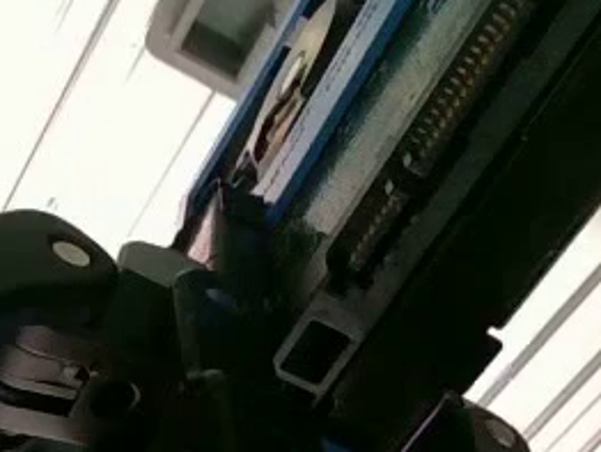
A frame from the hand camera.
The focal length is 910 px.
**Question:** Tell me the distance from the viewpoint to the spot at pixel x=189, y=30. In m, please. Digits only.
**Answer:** 0.421

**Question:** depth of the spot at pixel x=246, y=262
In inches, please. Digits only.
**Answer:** 5.6

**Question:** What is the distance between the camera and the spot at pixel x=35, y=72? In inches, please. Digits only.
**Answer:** 17.8

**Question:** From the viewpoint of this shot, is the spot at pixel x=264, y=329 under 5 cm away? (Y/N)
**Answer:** N

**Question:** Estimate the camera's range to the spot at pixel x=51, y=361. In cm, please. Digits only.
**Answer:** 10.8

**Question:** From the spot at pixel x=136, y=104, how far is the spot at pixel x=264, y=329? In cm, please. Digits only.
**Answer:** 35.6

